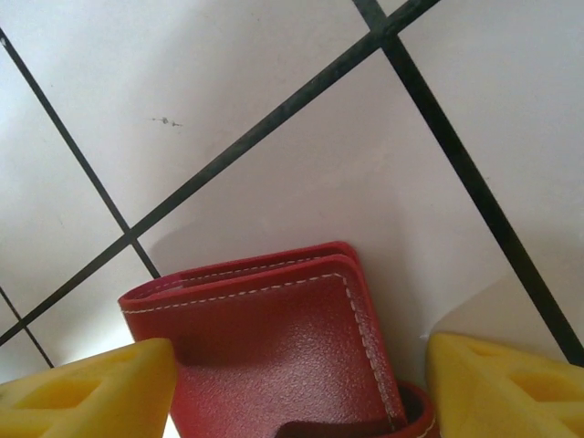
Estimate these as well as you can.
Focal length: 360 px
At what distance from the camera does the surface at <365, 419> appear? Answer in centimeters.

8.3cm

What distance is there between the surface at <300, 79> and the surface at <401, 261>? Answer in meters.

0.049m

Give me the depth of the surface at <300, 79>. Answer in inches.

3.3in

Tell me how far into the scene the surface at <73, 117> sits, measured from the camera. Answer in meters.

0.117m

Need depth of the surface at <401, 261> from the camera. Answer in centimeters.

8.6cm

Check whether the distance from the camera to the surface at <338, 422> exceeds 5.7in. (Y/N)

N

